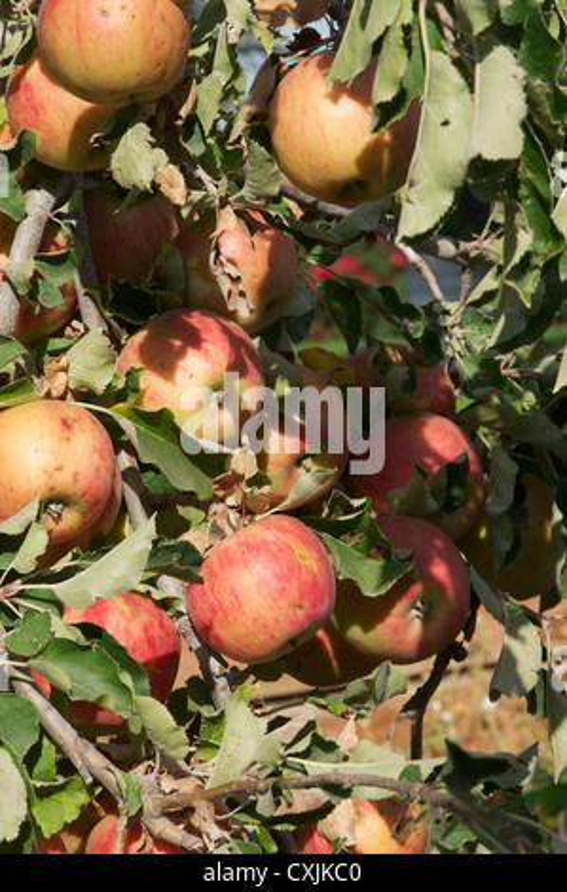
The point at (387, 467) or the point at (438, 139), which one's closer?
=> The point at (438, 139) sits closer.
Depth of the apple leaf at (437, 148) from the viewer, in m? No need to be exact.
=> Around 0.85 meters.
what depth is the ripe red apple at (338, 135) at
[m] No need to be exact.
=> That's 0.98 meters.
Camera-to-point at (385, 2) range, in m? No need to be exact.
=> The depth is 0.86 meters.
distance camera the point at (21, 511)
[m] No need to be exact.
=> Looks like 0.94 meters.
